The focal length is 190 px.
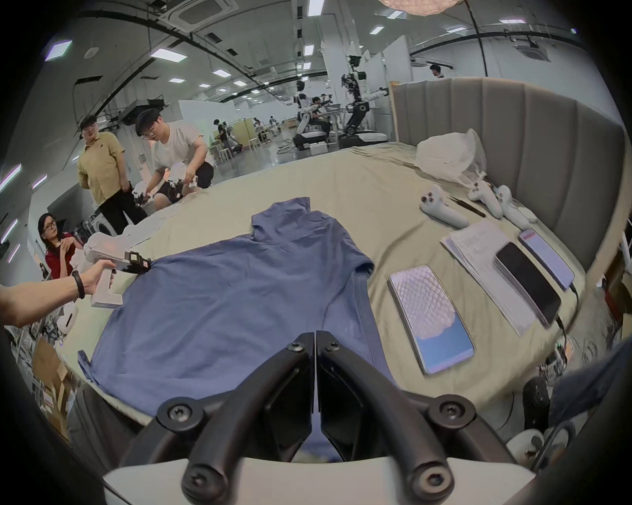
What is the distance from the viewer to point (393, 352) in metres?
0.191

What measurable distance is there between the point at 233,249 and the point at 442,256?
42.0cm

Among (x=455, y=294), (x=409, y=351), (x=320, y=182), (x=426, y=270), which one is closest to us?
(x=409, y=351)

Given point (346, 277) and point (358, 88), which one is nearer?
point (346, 277)

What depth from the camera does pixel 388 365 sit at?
0.593ft

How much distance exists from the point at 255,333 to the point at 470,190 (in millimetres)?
597

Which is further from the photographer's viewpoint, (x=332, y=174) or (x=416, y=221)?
(x=332, y=174)

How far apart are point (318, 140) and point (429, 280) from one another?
397.2 cm

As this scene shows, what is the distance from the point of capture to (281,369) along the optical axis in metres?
0.067

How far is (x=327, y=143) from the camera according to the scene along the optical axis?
3.443 m

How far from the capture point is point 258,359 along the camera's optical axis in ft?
0.698

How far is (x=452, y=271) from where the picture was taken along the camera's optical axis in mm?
250

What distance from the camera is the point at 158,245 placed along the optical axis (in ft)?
1.845

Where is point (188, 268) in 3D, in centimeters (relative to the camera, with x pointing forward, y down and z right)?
(40.0, 4.0, -31.2)

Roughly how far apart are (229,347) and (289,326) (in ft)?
0.309

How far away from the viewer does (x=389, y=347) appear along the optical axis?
0.197 meters

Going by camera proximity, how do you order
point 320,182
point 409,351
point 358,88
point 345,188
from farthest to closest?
1. point 358,88
2. point 320,182
3. point 345,188
4. point 409,351

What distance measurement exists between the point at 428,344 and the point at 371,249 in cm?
18.8

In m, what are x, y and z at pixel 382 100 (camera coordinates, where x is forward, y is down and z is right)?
(2.659, -2.818, 1.227)

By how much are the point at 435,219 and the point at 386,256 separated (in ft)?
0.540

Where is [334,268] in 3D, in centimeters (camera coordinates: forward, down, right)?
(30.1, 2.6, 2.9)

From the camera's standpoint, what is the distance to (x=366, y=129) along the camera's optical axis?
256.0cm
